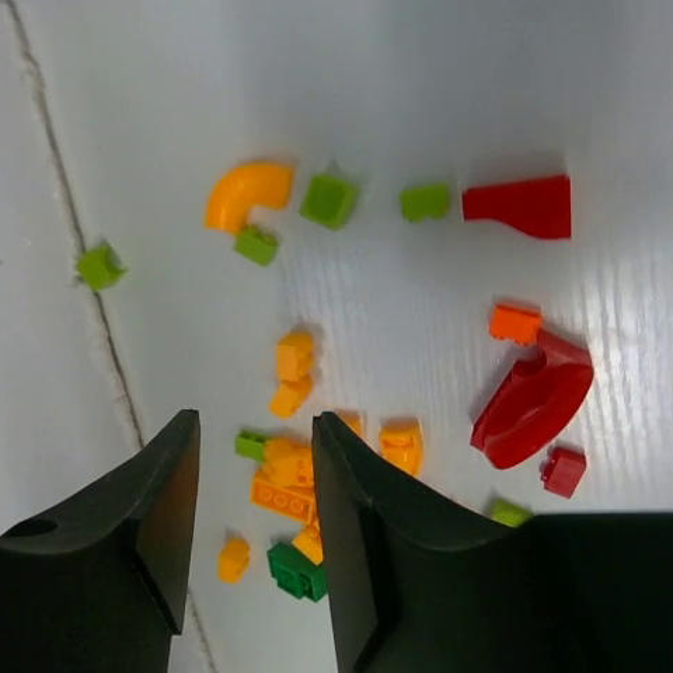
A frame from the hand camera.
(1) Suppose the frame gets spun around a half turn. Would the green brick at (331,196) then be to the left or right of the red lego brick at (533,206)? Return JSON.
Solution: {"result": "right"}
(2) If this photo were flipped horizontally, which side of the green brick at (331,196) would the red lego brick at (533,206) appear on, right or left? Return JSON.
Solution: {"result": "left"}
